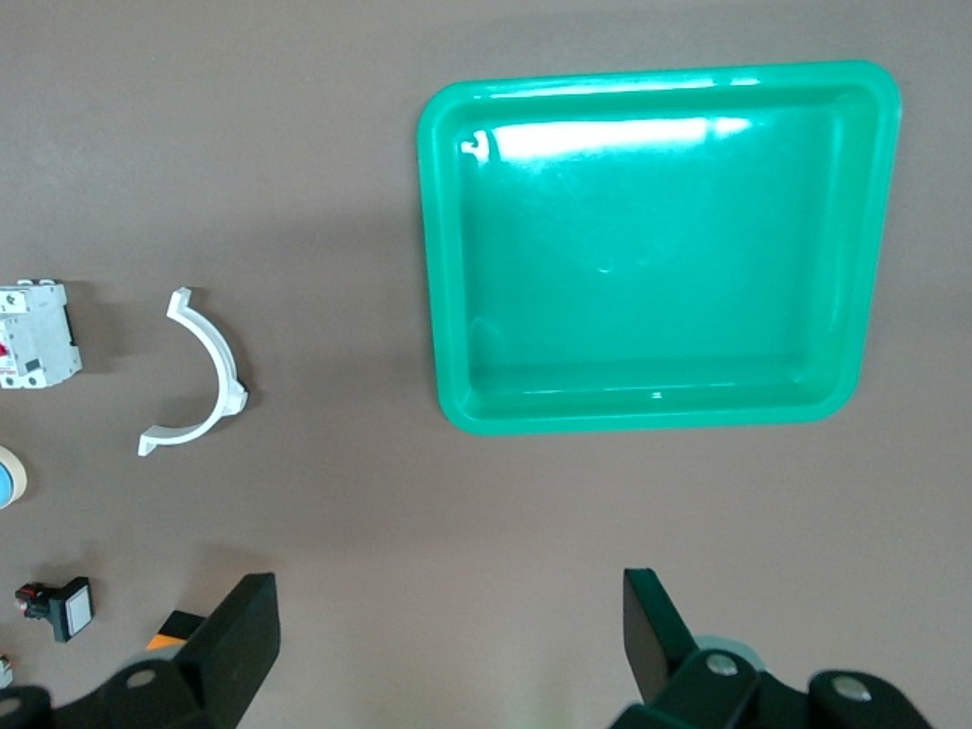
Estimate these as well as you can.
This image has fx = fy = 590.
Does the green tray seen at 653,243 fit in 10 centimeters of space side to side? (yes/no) no
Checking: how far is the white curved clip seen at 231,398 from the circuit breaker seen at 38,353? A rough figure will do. approx. 14 centimeters
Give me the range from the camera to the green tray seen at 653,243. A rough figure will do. approx. 46 centimeters
